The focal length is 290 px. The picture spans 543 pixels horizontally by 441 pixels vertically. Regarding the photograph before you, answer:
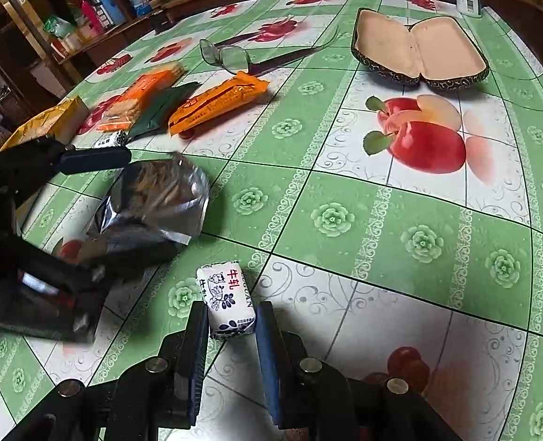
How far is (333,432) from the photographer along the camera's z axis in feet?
0.17

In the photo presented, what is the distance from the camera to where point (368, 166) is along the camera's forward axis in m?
0.17

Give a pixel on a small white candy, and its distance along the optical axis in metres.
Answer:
(226, 302), 0.118 metres

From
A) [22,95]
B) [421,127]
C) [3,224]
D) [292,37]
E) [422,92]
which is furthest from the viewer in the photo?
[22,95]

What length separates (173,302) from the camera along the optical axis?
0.14 meters

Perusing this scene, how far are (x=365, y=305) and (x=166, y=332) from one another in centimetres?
10.0

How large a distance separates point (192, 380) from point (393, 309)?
0.09 meters

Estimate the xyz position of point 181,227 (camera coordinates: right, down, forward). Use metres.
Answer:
(-0.046, 0.004, 0.141)

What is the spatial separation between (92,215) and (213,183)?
113 mm

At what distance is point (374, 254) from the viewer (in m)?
0.13

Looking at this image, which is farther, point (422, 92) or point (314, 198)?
point (422, 92)

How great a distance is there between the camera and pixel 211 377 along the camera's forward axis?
0.12 m

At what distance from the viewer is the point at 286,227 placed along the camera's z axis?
155mm

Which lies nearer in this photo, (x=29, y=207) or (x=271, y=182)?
(x=271, y=182)

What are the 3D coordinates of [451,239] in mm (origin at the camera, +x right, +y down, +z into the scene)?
(94, 8, 127)

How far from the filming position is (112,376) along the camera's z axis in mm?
124

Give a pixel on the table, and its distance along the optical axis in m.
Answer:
[374, 216], 0.146 m

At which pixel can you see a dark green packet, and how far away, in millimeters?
(163, 110), 252 millimeters

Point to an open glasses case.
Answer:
[418, 52]

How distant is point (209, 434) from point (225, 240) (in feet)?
0.34

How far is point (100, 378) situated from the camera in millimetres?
124
